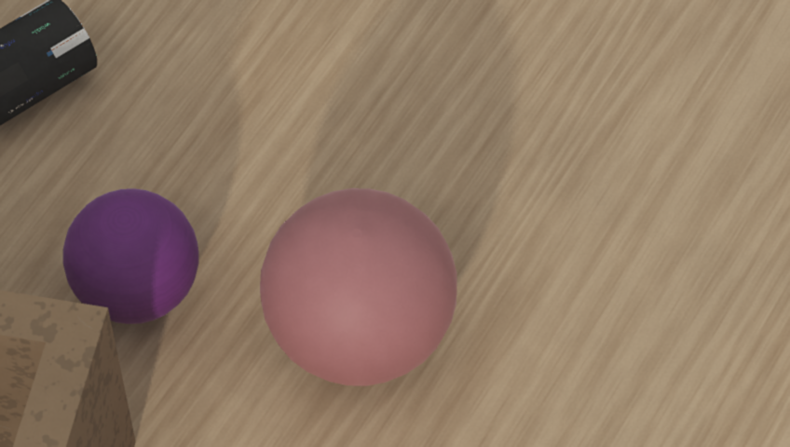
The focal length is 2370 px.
whats closer to the camera point [114, 444] or point [634, 79]
Reply in plain English. -> That's point [114, 444].
So how far away from us is the ball @ [130, 255] in this picture? Reply in plain English. -> Its depth is about 676 millimetres.
Which of point [289, 101] and point [13, 378] is at the front, depth-wise? Reply in plain English. -> Looks like point [13, 378].
How far away from the viewer does point [105, 409] sit? Reply in plain English. -> Its depth is about 638 millimetres.
